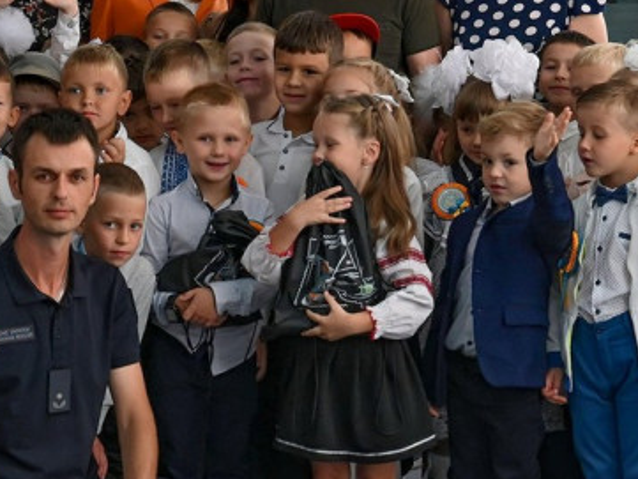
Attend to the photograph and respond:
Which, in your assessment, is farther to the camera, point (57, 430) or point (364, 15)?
point (364, 15)

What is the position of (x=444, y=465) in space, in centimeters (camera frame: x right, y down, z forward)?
(37, 67, 534)

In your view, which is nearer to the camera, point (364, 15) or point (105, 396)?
point (105, 396)

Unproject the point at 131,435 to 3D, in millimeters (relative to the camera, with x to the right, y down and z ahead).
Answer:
(-431, 452, 4184)

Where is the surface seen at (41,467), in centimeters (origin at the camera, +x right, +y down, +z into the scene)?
(-62, 51, 406)

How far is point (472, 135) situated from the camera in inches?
187

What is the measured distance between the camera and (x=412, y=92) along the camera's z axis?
535 cm

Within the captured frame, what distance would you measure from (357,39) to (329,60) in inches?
12.7

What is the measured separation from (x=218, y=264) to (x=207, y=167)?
258 millimetres

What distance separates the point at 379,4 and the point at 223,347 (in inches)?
53.8

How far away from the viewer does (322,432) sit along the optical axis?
14.6 feet

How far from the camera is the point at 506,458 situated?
15.0 feet

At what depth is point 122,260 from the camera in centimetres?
458

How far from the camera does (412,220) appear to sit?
4.63m

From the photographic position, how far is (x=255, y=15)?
577 centimetres

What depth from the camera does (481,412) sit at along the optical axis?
4618mm

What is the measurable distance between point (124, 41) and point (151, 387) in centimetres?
144

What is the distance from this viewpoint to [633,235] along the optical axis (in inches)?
178

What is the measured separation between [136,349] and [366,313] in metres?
0.58

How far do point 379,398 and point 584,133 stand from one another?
33.1 inches
